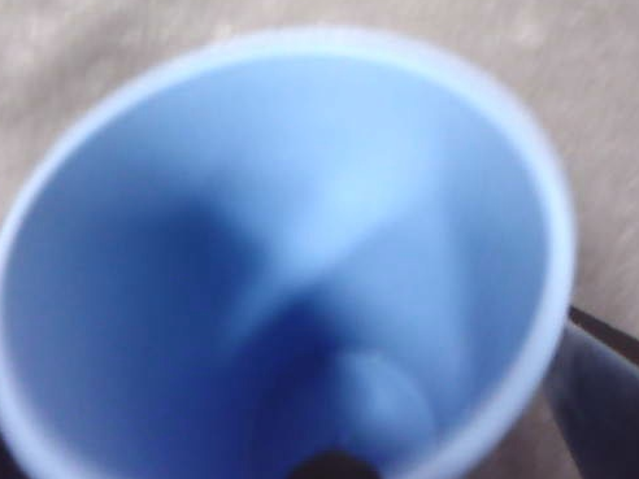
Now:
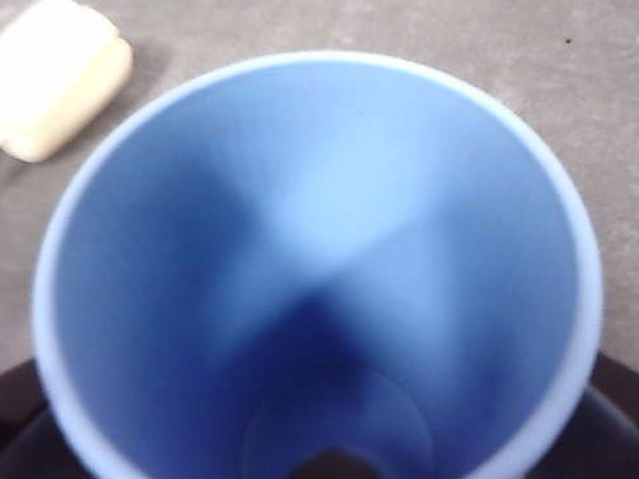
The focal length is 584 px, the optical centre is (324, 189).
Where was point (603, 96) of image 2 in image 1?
[636, 30]
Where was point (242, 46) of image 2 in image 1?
out of view
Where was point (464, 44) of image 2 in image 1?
out of view
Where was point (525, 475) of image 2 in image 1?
on the gripper
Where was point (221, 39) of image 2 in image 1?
out of view
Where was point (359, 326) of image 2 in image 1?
on the gripper
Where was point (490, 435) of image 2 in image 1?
on the gripper
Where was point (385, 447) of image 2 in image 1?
on the gripper
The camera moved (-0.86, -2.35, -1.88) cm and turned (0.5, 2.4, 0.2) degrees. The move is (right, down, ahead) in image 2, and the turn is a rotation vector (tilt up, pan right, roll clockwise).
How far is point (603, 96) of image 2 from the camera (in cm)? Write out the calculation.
Same point in image 1: (636, 30)
Lens distortion: small
Without the rotation = (636, 30) rotated by (-0.5, -2.4, -0.2) degrees = (604, 38)
Shift in y = 38 - 96 = -58 px
Pixels from centre = 38 - 189 = -151 px
Depth = (focal length · move down - pixels from centre · move ahead) / shift = (584 · (-2.35) - (-151) · (-1.88)) / (-58) = (-1372.4 - 283.88) / (-58) = -1656.28 / (-58) = 28.6 cm
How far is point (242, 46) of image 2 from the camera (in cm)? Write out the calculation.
Same point in image 1: out of view, so can't triangulate
Depth by eye ≈ 33.9 cm
